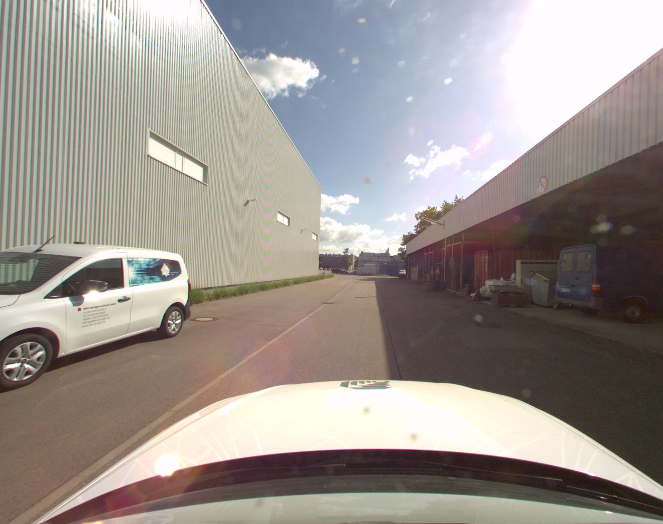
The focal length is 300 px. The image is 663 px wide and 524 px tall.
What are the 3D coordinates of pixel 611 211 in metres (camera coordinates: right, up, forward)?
(15.49, 2.78, 15.29)

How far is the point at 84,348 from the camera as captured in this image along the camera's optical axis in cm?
478

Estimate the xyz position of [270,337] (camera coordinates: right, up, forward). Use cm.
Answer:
(-134, -169, 696)

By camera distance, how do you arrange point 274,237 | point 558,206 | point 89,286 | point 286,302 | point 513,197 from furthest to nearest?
point 274,237, point 558,206, point 286,302, point 513,197, point 89,286

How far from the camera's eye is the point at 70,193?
9.72 metres

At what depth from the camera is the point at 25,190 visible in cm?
860

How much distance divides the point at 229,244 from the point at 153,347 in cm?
1424

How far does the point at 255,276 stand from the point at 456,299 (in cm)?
1504

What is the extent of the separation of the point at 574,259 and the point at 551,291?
7.69 ft

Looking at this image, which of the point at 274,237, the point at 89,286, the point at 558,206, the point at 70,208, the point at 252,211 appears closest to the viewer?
the point at 89,286

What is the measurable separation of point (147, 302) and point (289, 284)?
1786cm

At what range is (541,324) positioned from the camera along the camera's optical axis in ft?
25.2

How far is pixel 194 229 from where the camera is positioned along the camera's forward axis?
1594 cm

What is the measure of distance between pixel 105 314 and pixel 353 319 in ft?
19.6

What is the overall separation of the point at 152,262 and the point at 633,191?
57.9 ft

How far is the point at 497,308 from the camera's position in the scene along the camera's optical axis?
36.3ft

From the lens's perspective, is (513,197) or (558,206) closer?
(513,197)

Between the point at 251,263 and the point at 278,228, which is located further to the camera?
the point at 278,228

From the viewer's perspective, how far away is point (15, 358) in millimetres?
3941

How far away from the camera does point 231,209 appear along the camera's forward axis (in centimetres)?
1967

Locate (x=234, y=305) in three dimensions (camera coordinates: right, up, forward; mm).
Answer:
(-3623, -1663, 11990)

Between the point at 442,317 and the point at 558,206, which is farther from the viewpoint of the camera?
the point at 558,206

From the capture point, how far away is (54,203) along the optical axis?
929 centimetres
